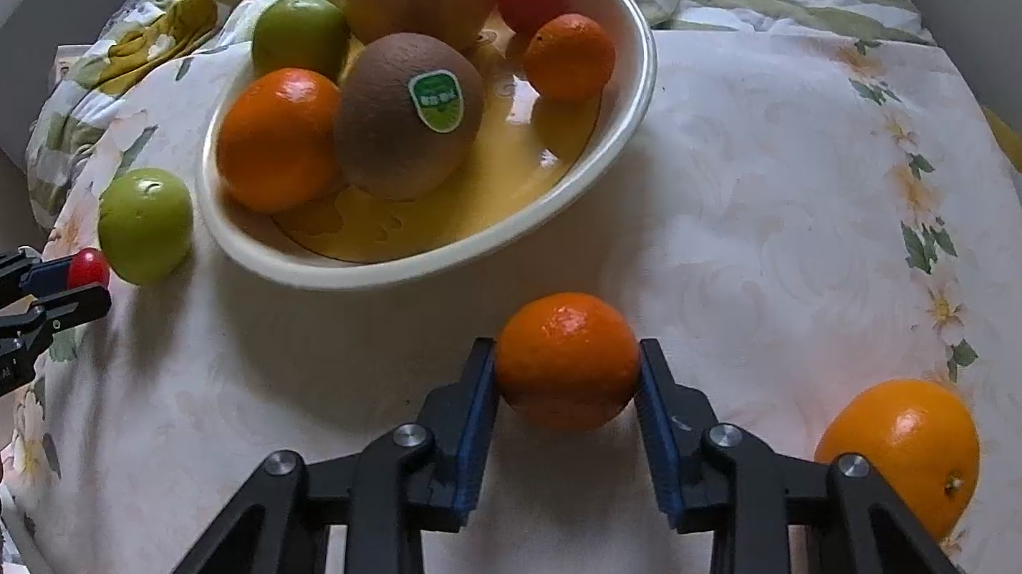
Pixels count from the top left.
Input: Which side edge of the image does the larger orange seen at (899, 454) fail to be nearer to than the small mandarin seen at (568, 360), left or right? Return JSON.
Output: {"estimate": "left"}
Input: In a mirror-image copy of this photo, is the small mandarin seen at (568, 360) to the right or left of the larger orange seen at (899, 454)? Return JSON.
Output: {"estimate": "right"}
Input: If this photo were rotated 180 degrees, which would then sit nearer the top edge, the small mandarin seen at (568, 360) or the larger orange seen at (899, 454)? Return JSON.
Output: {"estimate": "the larger orange"}
